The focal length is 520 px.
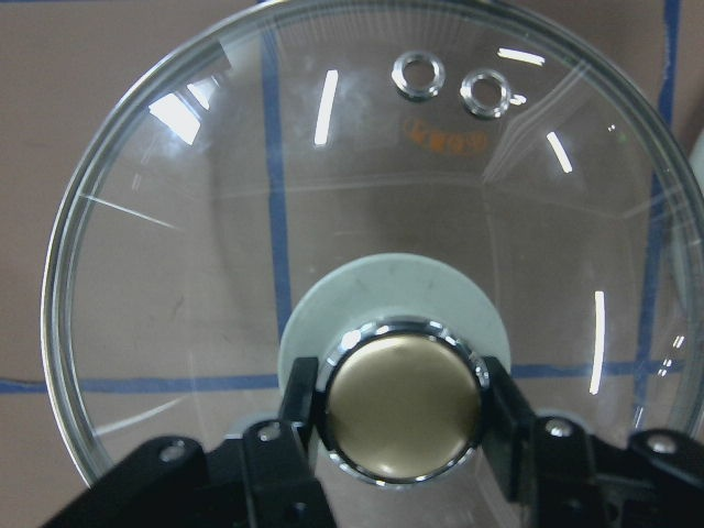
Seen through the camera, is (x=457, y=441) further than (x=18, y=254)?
No

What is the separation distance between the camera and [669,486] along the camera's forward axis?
9.3 cm

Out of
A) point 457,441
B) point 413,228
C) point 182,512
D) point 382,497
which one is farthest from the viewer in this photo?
point 382,497

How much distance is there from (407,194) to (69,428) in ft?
0.688

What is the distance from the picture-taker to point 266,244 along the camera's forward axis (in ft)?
1.050

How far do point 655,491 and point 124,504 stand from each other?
9.5 centimetres

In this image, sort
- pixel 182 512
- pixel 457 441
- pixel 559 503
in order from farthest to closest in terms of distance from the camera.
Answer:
pixel 457 441 > pixel 182 512 > pixel 559 503

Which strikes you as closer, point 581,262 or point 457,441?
point 457,441

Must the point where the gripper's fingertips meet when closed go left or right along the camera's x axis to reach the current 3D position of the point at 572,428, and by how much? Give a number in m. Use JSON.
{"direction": "right", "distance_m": 0.033}

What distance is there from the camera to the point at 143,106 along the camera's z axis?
177mm

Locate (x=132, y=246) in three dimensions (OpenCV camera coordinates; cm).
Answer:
(-14.0, -0.9, 31.5)

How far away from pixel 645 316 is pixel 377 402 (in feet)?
0.886

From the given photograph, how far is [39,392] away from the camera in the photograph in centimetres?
33.6

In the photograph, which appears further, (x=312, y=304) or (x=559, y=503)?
(x=312, y=304)

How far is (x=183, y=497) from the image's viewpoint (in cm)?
9.9

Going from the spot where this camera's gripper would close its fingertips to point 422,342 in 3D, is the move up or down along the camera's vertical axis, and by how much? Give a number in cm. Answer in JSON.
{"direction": "up", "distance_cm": 1.9}

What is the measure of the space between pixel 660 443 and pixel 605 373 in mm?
259

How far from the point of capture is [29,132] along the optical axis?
0.998 feet

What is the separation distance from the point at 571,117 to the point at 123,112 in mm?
227

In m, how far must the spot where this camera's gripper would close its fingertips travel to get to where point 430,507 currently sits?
0.245

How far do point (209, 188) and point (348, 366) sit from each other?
0.696ft

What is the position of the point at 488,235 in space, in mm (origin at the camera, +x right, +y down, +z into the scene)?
(79, -16, 320)

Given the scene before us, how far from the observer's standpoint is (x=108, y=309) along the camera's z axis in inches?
12.65

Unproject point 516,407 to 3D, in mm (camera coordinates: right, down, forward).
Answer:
(37, 34, 121)

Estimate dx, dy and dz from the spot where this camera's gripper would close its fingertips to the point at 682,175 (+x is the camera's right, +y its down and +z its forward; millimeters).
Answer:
(105, -70, 27)

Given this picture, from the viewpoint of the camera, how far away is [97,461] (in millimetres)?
189

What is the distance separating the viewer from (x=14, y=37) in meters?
0.294
